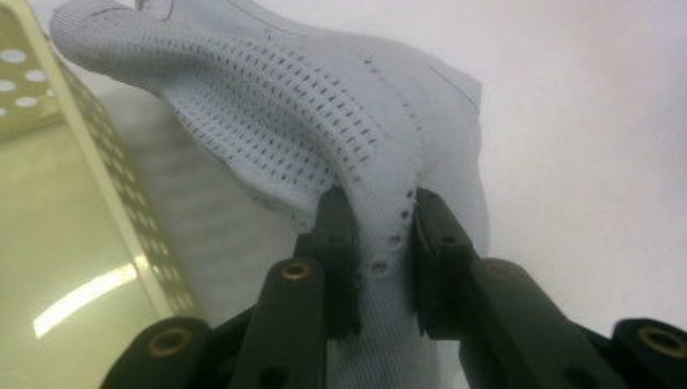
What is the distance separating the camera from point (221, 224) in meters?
0.217

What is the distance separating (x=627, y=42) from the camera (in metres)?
0.312

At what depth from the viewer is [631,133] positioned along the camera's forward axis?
0.292m

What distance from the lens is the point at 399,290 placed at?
0.091m

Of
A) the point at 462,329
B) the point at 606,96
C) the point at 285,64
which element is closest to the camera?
the point at 462,329

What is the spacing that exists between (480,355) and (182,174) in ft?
0.667

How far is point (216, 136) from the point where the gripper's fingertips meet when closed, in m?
0.066

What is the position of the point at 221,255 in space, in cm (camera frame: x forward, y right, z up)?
(21.4, -7.5, -3.7)

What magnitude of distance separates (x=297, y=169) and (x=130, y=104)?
0.162m

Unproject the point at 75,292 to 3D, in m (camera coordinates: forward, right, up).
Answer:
(0.194, -0.149, -0.054)

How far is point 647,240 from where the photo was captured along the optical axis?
0.900ft

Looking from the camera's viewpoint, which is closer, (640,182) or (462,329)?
(462,329)

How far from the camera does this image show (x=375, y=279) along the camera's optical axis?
90 millimetres

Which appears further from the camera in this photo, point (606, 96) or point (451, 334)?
point (606, 96)

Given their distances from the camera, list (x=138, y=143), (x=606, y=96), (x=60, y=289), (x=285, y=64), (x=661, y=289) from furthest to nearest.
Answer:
1. (x=606, y=96)
2. (x=661, y=289)
3. (x=138, y=143)
4. (x=60, y=289)
5. (x=285, y=64)

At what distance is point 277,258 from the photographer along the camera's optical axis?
219 mm

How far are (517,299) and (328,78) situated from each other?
0.279 ft

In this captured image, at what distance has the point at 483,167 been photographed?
26.0 cm

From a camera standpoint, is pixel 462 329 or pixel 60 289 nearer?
pixel 462 329

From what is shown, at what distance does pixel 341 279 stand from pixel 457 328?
0.029 m

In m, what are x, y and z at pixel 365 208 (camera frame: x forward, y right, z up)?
(0.093, 0.006, -0.004)

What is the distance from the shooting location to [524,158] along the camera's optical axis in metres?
0.268

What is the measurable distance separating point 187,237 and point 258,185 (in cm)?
11.5

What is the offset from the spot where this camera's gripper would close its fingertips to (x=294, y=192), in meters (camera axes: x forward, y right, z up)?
(0.007, -0.027, 0.008)

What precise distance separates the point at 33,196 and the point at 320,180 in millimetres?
185

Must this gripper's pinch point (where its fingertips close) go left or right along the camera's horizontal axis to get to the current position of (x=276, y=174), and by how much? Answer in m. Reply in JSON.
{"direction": "left", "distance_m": 0.033}

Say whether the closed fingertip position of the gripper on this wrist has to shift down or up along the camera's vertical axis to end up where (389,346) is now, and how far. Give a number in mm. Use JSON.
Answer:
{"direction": "down", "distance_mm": 32}
